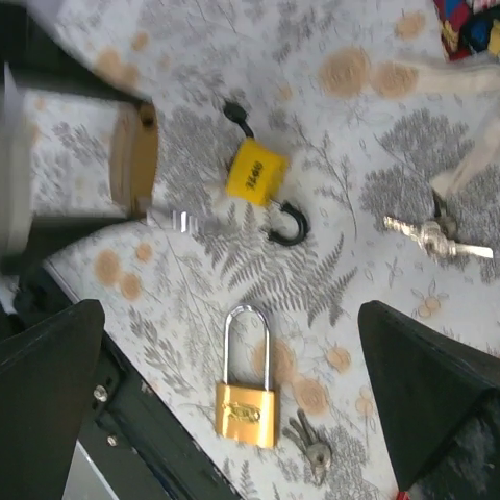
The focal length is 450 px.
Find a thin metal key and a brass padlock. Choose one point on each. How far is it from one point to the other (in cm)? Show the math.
Thin metal key: at (313, 447), depth ≈ 34.8 cm
Brass padlock: at (246, 422), depth ≈ 37.0 cm
Difference in the image plane ≈ 5.2 cm
Depth difference = 37.0 - 34.8 = 2.2 cm
Total distance = √(difference in the image plane² + depth difference²) = √(5.2² + 2.2²) = 5.6 cm
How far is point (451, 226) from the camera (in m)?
0.301
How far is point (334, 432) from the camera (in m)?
0.344
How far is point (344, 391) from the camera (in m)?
0.341
